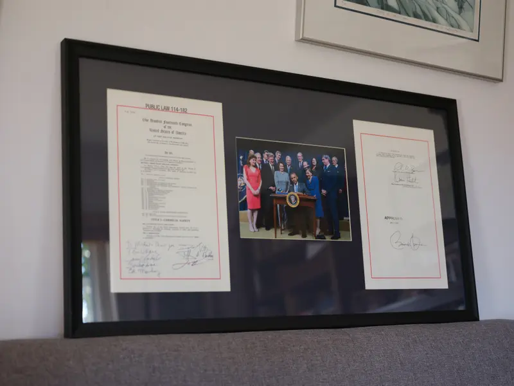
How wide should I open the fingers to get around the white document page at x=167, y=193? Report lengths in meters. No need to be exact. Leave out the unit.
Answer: 0.2
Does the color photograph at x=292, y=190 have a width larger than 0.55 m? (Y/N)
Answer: N
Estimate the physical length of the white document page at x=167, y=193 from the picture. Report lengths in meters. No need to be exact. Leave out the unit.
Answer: 0.4
